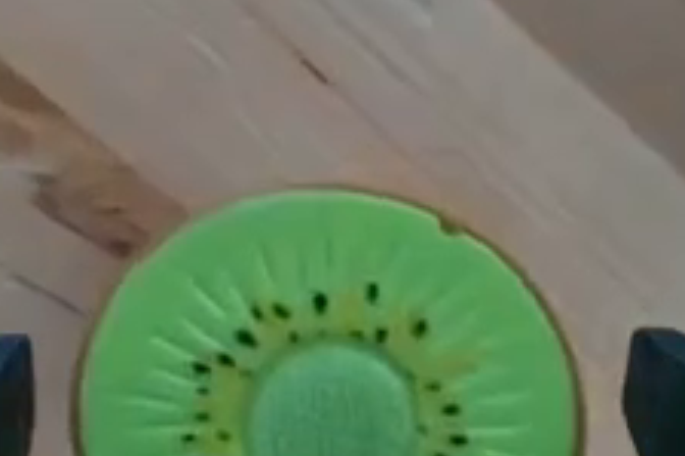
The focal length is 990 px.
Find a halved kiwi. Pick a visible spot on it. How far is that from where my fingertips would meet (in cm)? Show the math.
Where the fingertips would meet: pixel (351, 363), depth ≈ 10.9 cm
Halved kiwi: pixel (325, 420), depth ≈ 9.8 cm
Forward = object depth - fingertip depth = 9.8 - 10.9 = -1.1 cm
Right of the fingertips ≈ -0.4 cm
Down from the fingertips ≈ 0.4 cm
Total distance = √(forward² + right² + down²) = √((-1.1)² + (-0.4)² + 0.4²) = 1.2 cm
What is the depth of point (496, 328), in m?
0.097
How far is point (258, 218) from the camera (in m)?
0.095
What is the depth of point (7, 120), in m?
0.122
